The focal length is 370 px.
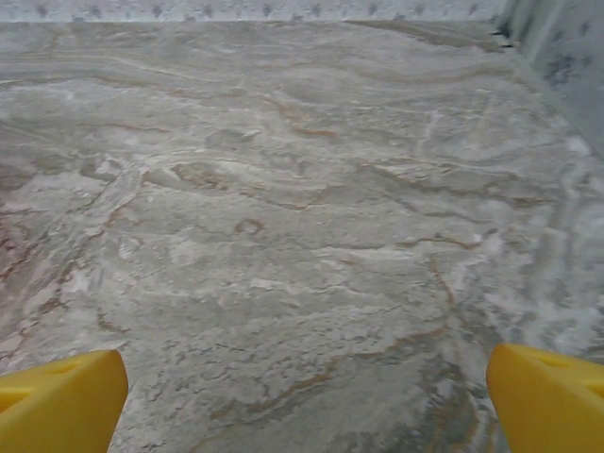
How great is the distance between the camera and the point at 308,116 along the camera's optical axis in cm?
26.6

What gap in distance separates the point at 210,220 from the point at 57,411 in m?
0.138

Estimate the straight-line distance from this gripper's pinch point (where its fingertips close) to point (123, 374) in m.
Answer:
0.047

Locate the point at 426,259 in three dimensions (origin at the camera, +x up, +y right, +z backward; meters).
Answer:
(-0.017, 0.063, -0.190)

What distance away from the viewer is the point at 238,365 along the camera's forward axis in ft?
0.504

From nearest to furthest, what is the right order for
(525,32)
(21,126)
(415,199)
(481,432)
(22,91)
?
(481,432)
(415,199)
(21,126)
(22,91)
(525,32)

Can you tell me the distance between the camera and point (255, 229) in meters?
0.199

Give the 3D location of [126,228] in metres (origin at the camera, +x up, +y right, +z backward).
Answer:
(-0.001, -0.095, -0.197)

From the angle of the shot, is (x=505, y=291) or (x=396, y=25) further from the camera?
(x=396, y=25)

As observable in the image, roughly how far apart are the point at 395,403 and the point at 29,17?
18.59 inches

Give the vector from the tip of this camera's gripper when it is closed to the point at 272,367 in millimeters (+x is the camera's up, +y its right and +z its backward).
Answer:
(-23, -14, -60)

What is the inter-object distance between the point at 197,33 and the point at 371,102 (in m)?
0.186

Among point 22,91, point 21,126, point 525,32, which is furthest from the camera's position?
point 525,32

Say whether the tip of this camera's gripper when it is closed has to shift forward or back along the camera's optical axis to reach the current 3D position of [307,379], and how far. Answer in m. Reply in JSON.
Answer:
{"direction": "forward", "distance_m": 0.058}

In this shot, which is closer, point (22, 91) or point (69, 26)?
point (22, 91)

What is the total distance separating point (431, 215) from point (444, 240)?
18 millimetres

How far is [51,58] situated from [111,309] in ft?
0.853

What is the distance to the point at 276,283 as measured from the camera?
0.179 metres

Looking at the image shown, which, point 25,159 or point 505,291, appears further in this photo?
point 25,159

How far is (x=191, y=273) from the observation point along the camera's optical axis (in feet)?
0.594

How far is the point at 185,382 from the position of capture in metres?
0.149

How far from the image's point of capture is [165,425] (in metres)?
0.139

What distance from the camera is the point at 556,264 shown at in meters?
0.190

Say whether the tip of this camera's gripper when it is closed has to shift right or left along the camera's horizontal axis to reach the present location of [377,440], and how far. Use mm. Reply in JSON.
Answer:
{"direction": "right", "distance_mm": 27}

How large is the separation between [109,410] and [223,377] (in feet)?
0.219

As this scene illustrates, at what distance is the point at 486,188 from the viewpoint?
22.4 cm

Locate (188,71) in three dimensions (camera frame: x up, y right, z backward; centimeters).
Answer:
(12.8, -9.5, -30.1)
